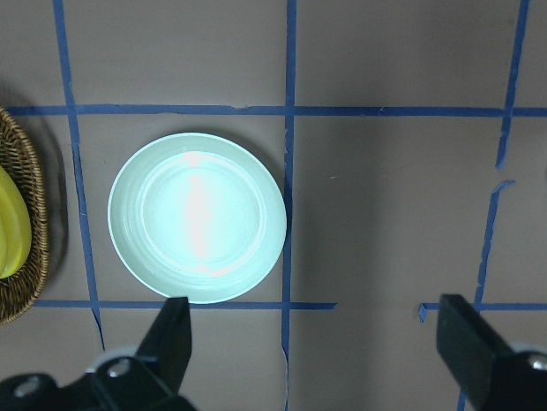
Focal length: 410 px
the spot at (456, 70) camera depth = 43.3 centimeters
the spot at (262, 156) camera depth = 46.2 centimeters
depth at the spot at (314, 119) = 45.0 centimeters
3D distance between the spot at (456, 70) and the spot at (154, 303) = 43.9 centimeters
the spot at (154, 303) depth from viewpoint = 51.6 centimeters
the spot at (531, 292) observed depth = 50.2 centimeters
